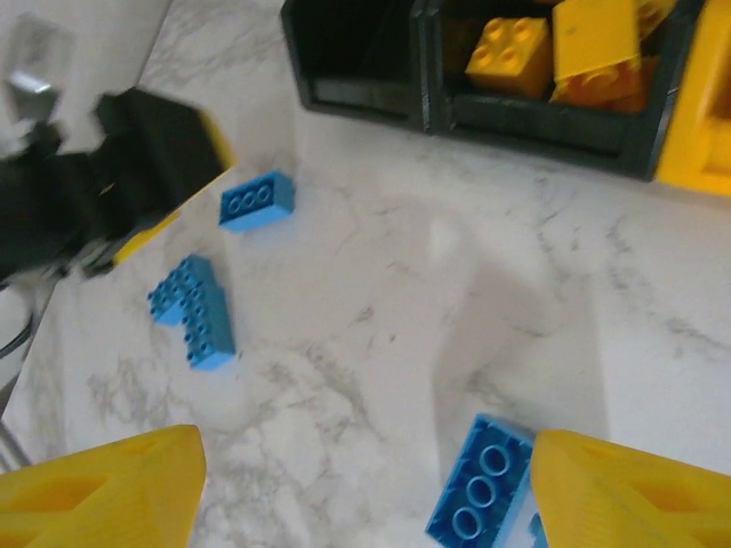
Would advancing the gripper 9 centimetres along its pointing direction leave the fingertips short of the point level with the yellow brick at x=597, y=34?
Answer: Yes
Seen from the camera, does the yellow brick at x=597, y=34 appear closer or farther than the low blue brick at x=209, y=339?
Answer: Closer
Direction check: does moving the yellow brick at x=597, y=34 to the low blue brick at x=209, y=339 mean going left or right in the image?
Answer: Left
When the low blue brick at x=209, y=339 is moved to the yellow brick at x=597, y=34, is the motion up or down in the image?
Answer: Up
